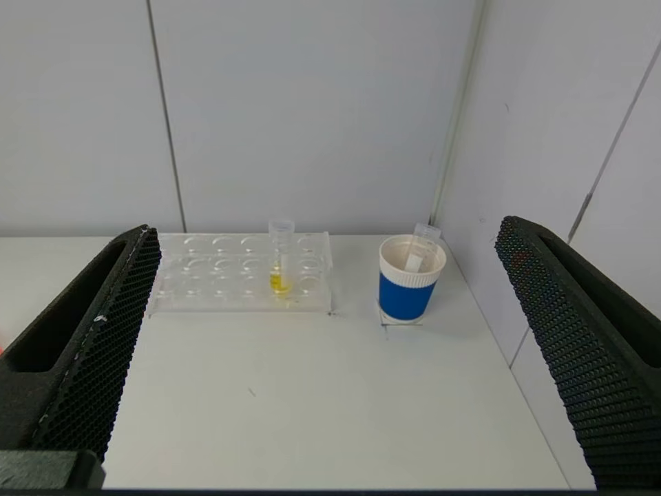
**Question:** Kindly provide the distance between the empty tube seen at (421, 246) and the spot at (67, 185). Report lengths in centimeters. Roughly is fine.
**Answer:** The distance is about 51 cm.

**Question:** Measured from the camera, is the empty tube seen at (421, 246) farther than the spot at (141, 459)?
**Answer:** Yes

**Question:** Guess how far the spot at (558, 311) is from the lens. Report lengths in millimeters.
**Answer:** Somewhere near 101 mm.

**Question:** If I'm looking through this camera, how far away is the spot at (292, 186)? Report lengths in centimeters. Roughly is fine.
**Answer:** About 68 cm.

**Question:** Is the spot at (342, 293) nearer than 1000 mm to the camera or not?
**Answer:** Yes

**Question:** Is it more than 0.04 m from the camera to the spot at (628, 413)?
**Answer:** Yes

